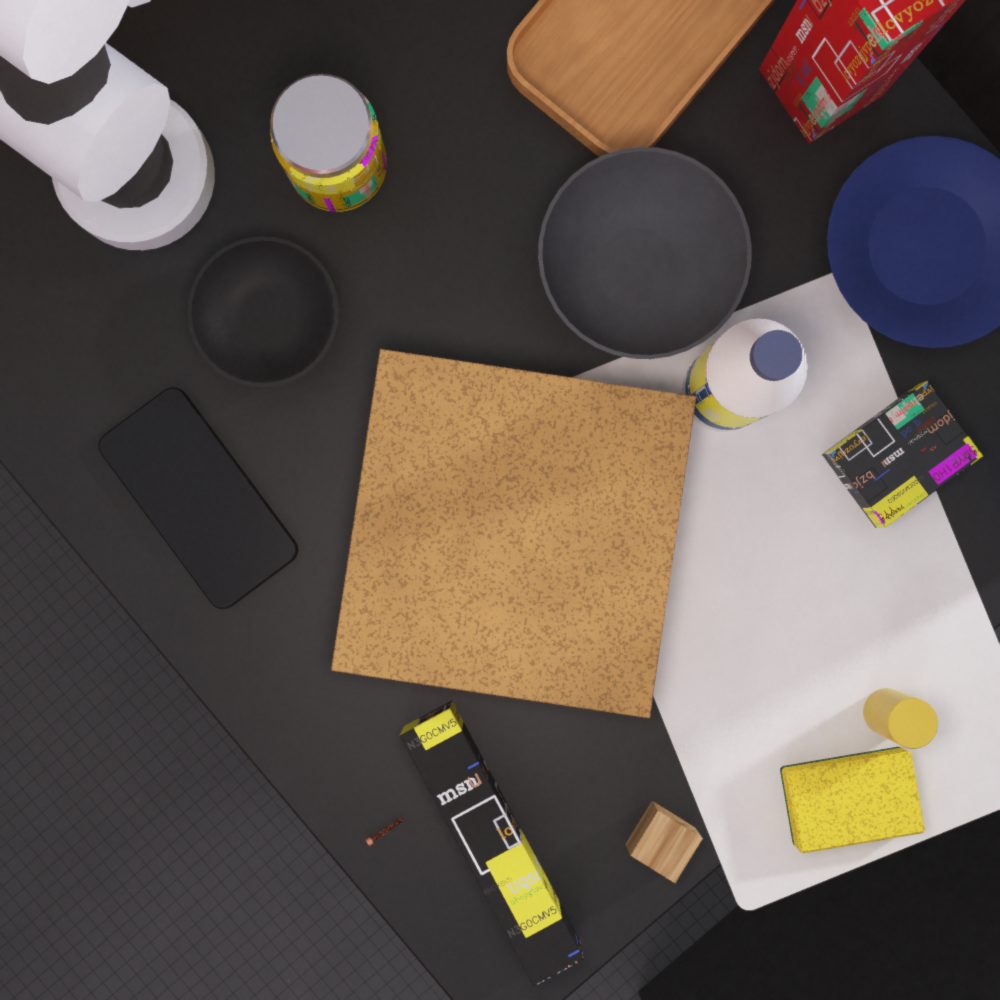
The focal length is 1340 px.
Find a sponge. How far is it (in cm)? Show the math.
Pixel: (852, 799)
Opposite edges: (787, 810), (917, 788)
Apparent size = √((917 − 787)² + (810 − 788)²) = 132 px
Physical size ≈ 9.6 cm
Distance from the camera = focal length × physical size ÷ apparent size = 1340 × 9.6 ÷ 132 = 97.5 cm
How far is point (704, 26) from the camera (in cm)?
101.4
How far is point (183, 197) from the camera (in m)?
0.98
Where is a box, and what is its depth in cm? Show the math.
Pixel: (902, 455)
Opposite edges: (850, 493), (953, 417)
Apparent size = √((953 − 850)² + (493 − 417)²) = 128 px
Physical size ≈ 9.3 cm
Distance from the camera = focal length × physical size ÷ apparent size = 1340 × 9.3 ÷ 128 = 97.4 cm
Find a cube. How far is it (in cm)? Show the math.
Pixel: (663, 842)
Opposite edges: (637, 826), (689, 858)
Apparent size = √((689 − 637)² + (858 − 826)²) = 61 px
Physical size ≈ 4.3 cm
Distance from the camera = focal length × physical size ÷ apparent size = 1340 × 4.3 ÷ 61 = 94.5 cm
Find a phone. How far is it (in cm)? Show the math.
Pixel: (198, 498)
Opposite edges: (135, 412), (261, 583)
Apparent size = √((261 − 135)² + (583 − 412)²) = 212 px
Physical size ≈ 15.9 cm
Distance from the camera = focal length × physical size ÷ apparent size = 1340 × 15.9 ÷ 212 = 100.5 cm
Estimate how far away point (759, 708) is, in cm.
100.1
